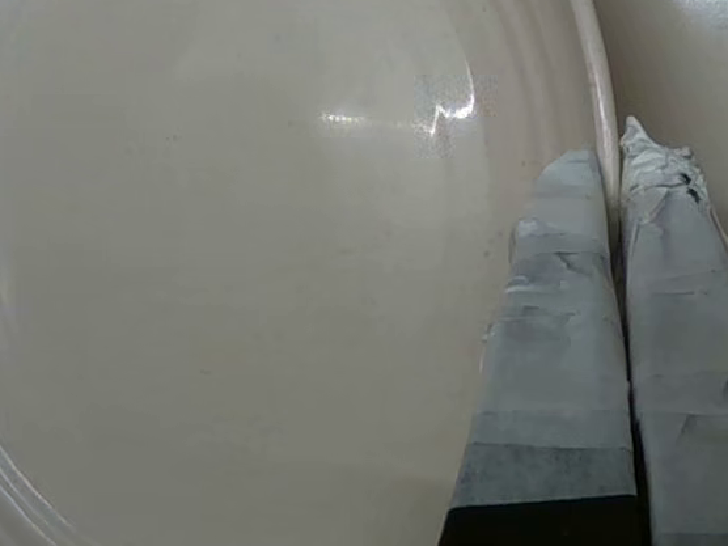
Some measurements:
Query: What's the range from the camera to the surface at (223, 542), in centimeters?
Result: 19.2
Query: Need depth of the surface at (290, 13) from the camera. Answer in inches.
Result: 7.0
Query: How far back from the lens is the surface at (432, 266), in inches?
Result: 6.6
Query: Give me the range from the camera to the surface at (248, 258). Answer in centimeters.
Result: 18.8
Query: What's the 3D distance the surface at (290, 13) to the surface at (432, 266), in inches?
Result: 2.4
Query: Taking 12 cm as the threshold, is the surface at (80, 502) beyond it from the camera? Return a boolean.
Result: True
